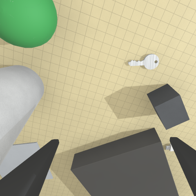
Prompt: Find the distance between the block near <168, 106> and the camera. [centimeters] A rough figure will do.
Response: Roughly 17 centimeters from the viewpoint.

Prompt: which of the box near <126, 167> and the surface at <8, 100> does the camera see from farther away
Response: The box near <126, 167> is further.

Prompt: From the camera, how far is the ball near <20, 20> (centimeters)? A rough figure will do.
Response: About 12 centimeters from the camera.

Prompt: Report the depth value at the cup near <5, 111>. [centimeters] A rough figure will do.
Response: Roughly 12 centimeters from the viewpoint.

